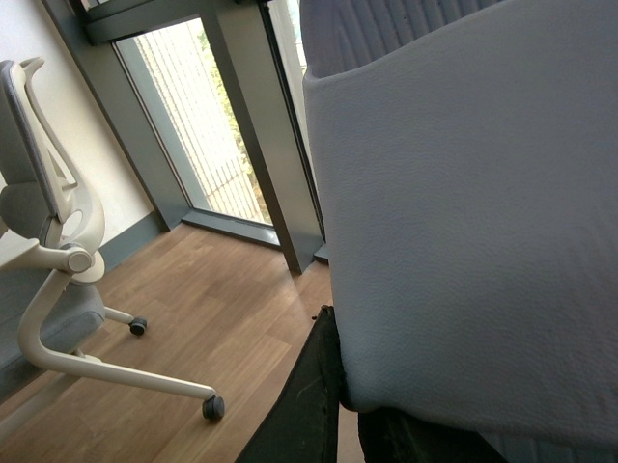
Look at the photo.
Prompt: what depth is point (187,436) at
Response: The depth is 33 inches.

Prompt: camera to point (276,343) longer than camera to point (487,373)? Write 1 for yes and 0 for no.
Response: 1

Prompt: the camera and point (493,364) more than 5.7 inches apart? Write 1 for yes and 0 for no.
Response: 0

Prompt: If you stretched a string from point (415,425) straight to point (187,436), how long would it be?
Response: Around 37 inches, point to point.

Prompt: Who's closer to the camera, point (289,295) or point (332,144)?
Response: Point (332,144) is in front.

